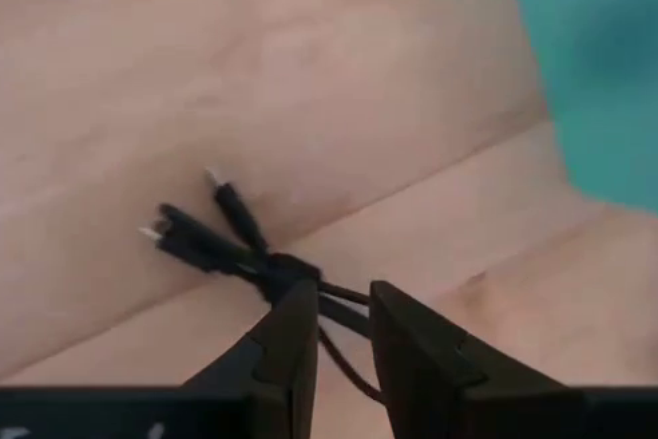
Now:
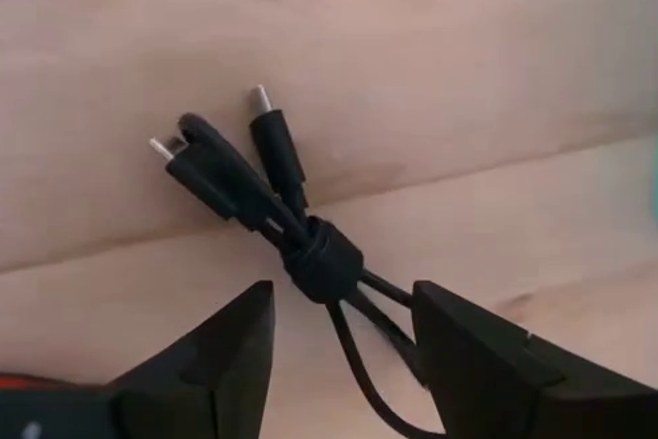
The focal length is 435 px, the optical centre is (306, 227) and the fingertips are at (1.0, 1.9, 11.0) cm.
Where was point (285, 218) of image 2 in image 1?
[249, 261]
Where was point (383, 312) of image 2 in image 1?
[360, 314]
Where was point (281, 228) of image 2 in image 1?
[252, 268]
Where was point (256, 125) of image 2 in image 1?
[217, 196]
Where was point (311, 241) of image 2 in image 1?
[274, 273]
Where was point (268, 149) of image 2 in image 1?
[230, 212]
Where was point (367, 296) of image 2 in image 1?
[341, 303]
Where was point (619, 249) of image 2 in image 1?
[550, 218]
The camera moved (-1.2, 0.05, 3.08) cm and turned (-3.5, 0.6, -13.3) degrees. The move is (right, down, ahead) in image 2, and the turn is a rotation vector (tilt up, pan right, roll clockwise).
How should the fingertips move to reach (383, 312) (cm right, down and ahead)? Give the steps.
Same point in image 1: (360, 314)
Lens distortion: small
With the camera's turn undone = (360, 314) rotated by (3.5, -0.6, 13.3) degrees = (337, 296)
Parallax in x = 337 - 383 = -46 px
Pixels from centre = 337 - 306 = 31 px
Depth = (focal length * move right - pixels from centre * move ahead) / parallax = (435 * (-1.2) - 31 * 3.08) / (-46) = (-522 - 95.48) / (-46) = -617.48 / (-46) = 13.4 cm
Right of the camera = (x - centre x) * depth / focal length = (383 - 306) * 13.4 / 435 = 2.4 cm
Down from the camera = (y - centre y) * depth / focal length = (312 - 227) * 13.4 / 435 = 2.6 cm
Offset = (right, down, depth) - fingertips = (2.4, 2.6, 13.4) - (1.0, 1.9, 11.0) = (1.4, 0.7, 2.4) cm
Between the fingers? no
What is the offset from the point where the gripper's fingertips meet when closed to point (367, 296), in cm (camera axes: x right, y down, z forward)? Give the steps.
Same point in image 1: (341, 303)
Lens distortion: small
With the camera's turn undone = (341, 303) rotated by (3.5, -0.6, 13.3) degrees = (321, 281)
Parallax in x = 321 - 367 = -46 px
Pixels from centre = 321 - 306 = 15 px
Depth = (focal length * move right - pixels from centre * move ahead) / parallax = (435 * (-1.2) - 15 * 3.08) / (-46) = (-522 - 46.2) / (-46) = -568.2 / (-46) = 12.4 cm
Right of the camera = (x - centre x) * depth / focal length = (367 - 306) * 12.4 / 435 = 1.7 cm
Down from the camera = (y - centre y) * depth / focal length = (296 - 227) * 12.4 / 435 = 2.0 cm
Offset = (right, down, depth) - fingertips = (1.7, 2.0, 12.4) - (1.0, 1.9, 11.0) = (0.7, 0.1, 1.4) cm
Between the fingers? maybe
